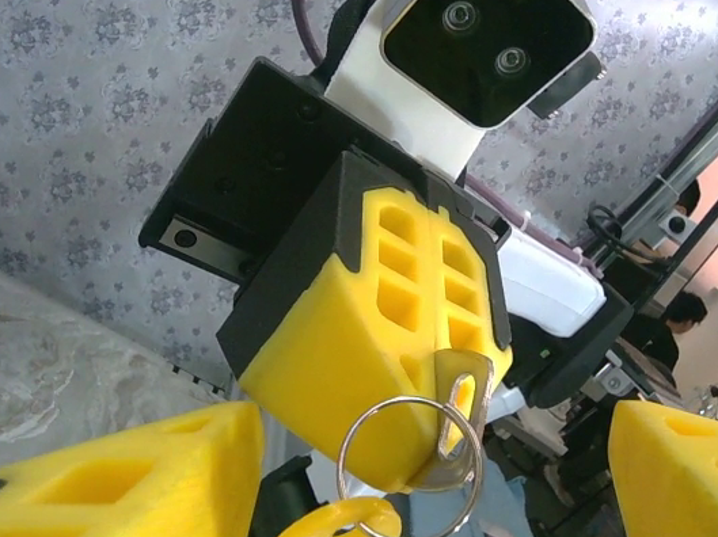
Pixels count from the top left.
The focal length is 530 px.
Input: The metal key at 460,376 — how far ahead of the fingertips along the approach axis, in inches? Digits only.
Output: 0.3
